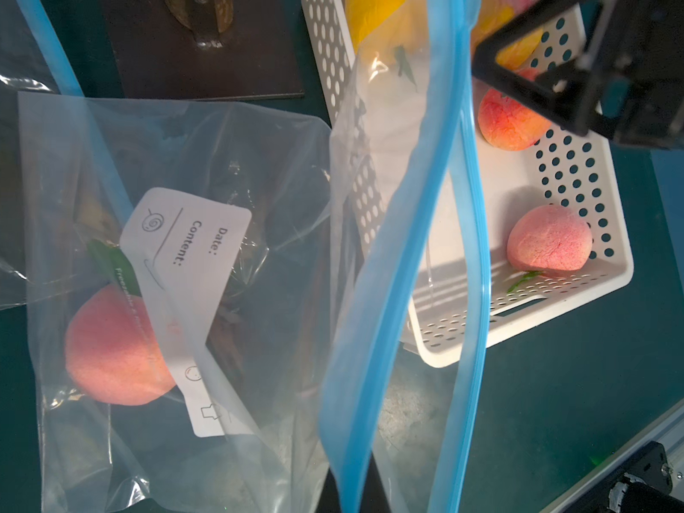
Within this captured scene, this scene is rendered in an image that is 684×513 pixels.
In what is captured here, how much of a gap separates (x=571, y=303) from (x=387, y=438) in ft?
0.666

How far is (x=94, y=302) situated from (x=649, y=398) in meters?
0.652

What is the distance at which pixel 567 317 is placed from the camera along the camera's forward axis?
34.6cm

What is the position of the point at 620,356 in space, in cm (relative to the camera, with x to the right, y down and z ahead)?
(38.0, 12.7, 36.9)

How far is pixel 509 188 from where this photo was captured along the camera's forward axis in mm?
332

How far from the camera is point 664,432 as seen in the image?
14.89 inches

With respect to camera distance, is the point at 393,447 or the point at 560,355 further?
the point at 560,355

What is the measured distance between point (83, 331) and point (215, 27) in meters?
0.229

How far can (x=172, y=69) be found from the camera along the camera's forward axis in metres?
0.238

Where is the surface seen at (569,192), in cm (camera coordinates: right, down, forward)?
(24.8, -6.4, 30.9)

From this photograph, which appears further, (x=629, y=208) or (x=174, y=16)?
(x=629, y=208)

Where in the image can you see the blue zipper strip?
(395, 275)

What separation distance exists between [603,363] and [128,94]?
1.892 ft

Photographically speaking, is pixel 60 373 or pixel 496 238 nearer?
pixel 60 373

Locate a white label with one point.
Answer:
[196,284]

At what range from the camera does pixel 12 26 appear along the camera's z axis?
0.698ft

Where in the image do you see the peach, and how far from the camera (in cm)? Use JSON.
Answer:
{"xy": [118, 346], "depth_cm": 20.0}

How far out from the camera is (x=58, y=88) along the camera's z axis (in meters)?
0.216

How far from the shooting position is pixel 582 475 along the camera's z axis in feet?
1.087

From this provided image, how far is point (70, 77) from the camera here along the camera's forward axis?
0.217 m
